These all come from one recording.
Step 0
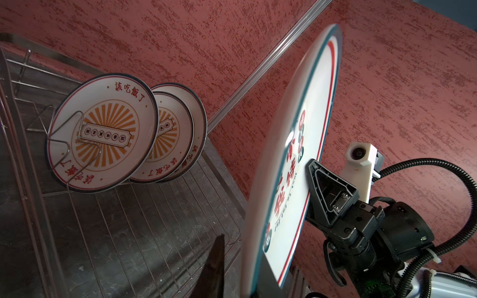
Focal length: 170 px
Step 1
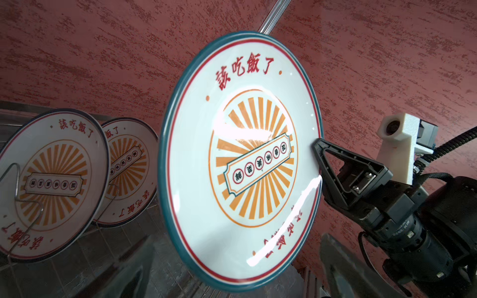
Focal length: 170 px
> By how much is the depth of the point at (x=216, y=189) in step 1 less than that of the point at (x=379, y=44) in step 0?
20 inches
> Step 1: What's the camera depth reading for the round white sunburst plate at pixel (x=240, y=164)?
6 inches
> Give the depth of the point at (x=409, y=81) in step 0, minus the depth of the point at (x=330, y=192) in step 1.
15 inches
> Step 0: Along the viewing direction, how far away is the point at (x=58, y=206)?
9 inches
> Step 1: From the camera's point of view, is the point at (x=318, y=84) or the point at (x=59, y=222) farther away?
the point at (x=318, y=84)
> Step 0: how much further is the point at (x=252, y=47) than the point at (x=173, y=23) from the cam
9 inches
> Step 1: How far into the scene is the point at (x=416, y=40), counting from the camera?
21 inches
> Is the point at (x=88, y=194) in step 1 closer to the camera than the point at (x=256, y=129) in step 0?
yes
